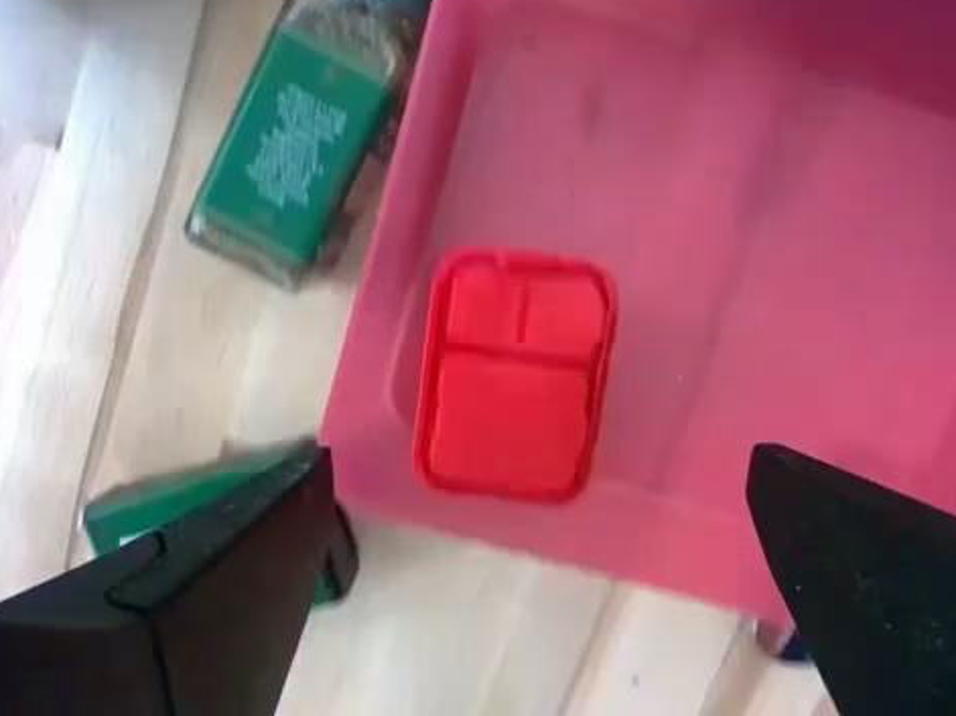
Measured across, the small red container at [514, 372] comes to 4.7 cm.
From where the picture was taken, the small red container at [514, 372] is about 16.7 cm away.
